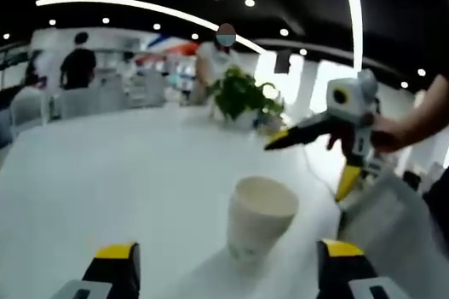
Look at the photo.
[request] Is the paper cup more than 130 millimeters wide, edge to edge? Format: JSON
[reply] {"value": false}
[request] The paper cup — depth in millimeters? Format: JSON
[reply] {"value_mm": 163}
